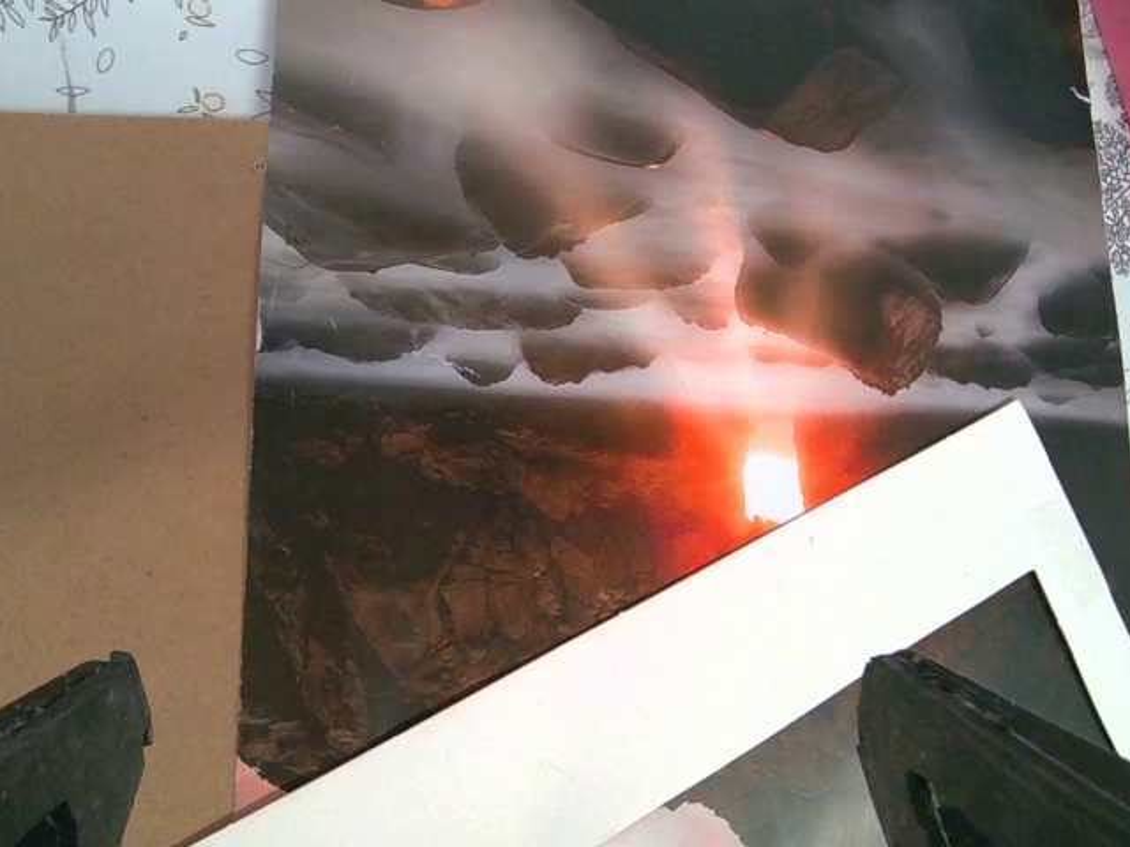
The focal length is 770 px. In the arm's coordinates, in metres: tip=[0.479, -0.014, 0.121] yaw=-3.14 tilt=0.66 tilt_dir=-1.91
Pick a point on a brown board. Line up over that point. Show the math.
Brown board: pixel (15, 251)
Going straight down, the gripper lands at: (396, 626)
Offset right in the picture ≈ -0.096 m
Offset up in the picture ≈ 0.092 m
Picture right, in the arm's axes = (cos(yaw), sin(yaw)) = (cos(-3.14), sin(-3.14)) = (-1.000, -0.002)
Picture up, in the arm's axes = (-sin(yaw), cos(yaw)) = (0.002, -1.000)
Move = offset right × picture right + offset up × picture up = -0.096 × (-1.000, -0.002) + 0.092 × (0.002, -1.000) = (0.096, -0.092) m
New position = tip + move = (0.479, -0.014) + (0.096, -0.092) = (0.575, -0.106) m
Length of the move = √(0.096² + (-0.092)²) = 0.133 m
Already lined up (within 0.02 m)? 0.133 ≥ 0.02, so no
